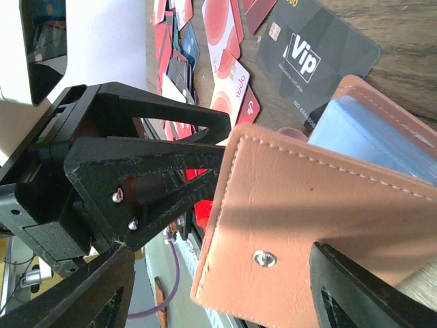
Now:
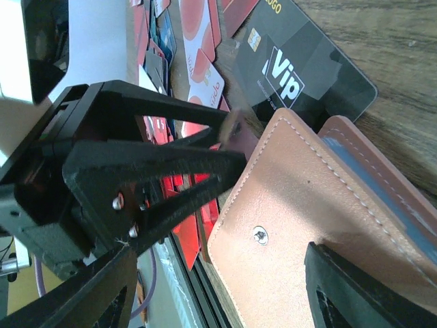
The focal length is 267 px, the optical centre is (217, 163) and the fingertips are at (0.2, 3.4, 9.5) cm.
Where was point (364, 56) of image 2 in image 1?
[368, 25]
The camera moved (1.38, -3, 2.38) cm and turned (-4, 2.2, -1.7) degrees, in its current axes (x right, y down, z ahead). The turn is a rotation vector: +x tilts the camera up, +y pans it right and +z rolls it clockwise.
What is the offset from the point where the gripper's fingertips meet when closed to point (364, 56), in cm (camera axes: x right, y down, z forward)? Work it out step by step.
Same point in image 1: (368, 25)
Lens distortion: small
With the camera's turn undone = (368, 25) rotated by (4, -2.2, 1.7) degrees = (365, 8)
Parallax in y = 8 - 56 = -48 px
Pixels from centre = 8 - 163 = -155 px
Depth = (focal length × move down - pixels from centre × move ahead) / parallax = (267 × (-3) - (-155) × 2.38) / (-48) = (-801 - (-368.9)) / (-48) = -432.1 / (-48) = 9.0 cm
Right of the camera = (x - centre x) × depth / focal length = (364 - 217) × 9.0 / 267 = 5.0 cm
Down from the camera = (y - centre y) × depth / focal length = (56 - 163) × 9.0 / 267 = -3.6 cm
From the fingertips = (right, down, depth) - fingertips = (5.0, -3.6, 9.0) - (0.2, 3.4, 9.5) = (4.8, -7.0, -0.5) cm
Would the fingertips close on that exact spot? no
